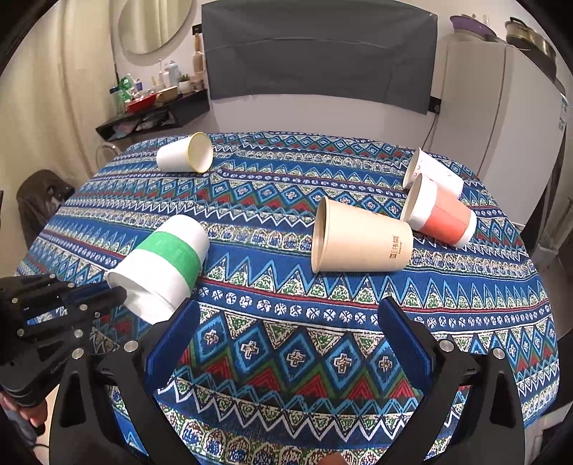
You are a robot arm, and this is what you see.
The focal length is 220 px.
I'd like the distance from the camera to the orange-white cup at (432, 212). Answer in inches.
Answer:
Approximately 8.1 inches
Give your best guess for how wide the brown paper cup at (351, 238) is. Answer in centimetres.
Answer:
Approximately 5.4 centimetres
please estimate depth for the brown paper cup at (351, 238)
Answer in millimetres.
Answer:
Approximately 171 millimetres
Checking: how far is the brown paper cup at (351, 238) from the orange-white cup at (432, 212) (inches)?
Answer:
Approximately 4.7 inches
